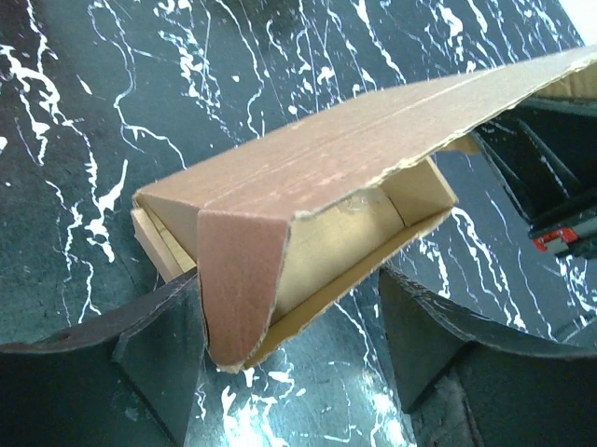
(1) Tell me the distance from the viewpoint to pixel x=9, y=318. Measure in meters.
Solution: About 0.181 m from the camera.
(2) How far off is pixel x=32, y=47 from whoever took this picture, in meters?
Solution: 0.227 m.
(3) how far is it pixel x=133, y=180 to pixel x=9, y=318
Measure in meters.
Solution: It comes to 0.097 m.
